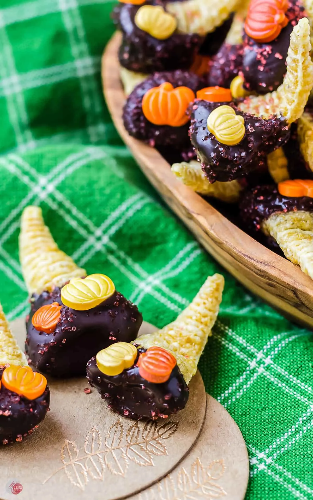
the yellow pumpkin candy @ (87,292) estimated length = 1.2 centimeters
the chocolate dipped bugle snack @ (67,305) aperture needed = 2.1 centimeters
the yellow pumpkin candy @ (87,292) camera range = 17.4 centimeters
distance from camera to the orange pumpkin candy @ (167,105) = 19.5 centimeters
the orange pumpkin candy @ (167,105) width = 1.3 centimeters
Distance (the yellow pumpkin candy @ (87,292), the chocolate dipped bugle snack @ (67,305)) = 0.5 centimeters
